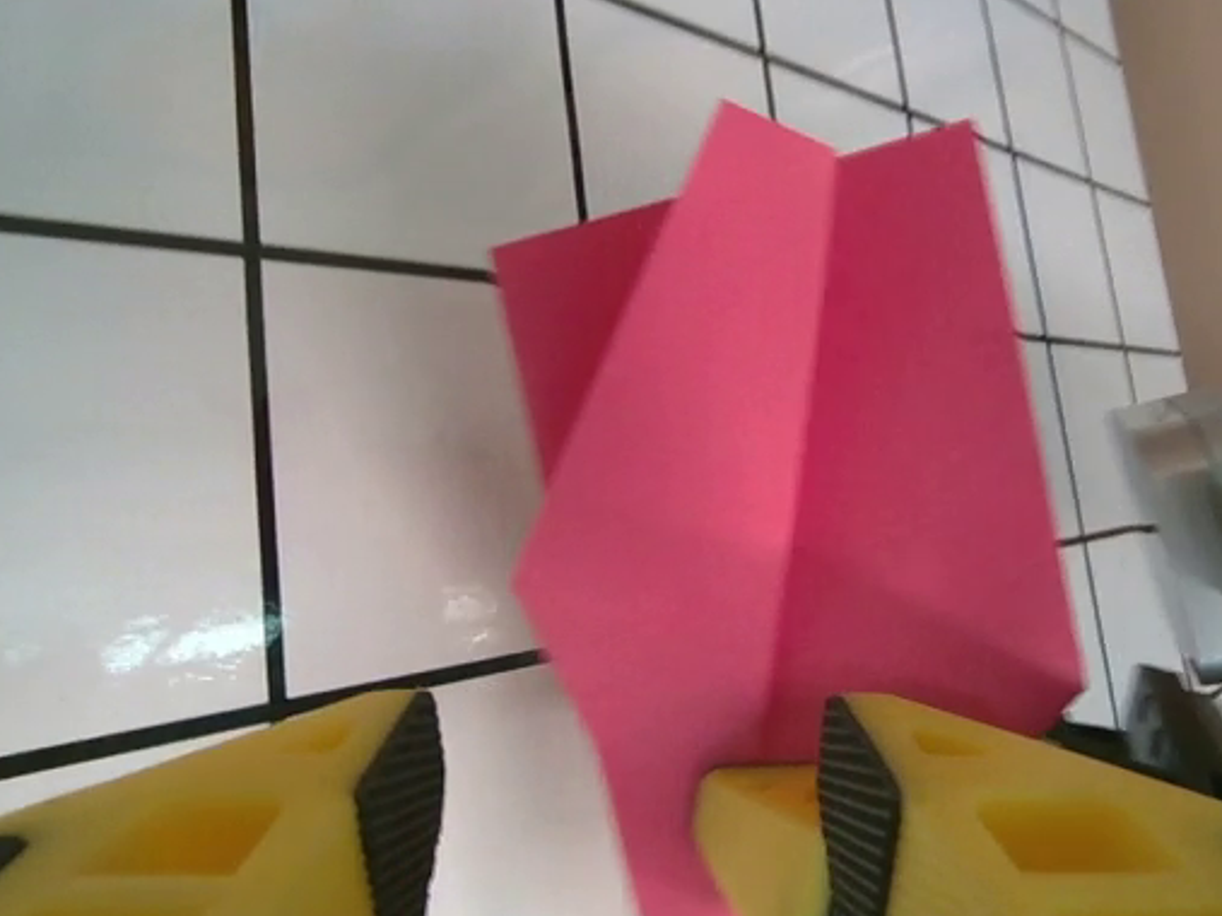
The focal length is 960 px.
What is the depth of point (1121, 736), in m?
0.184
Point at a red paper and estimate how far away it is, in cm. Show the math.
Location: (796, 514)
Endpoints: (516, 575), (1040, 467)
Size in the image = sqrt((1040 - 516)^2 + (575 - 467)^2) = 535 px
True size ≈ 9.3 cm
Distance from the camera = focal length * true size / size in the image = 960 * 9.3 / 535 = 16.7 cm
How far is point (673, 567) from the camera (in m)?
0.173
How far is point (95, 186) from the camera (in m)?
0.194
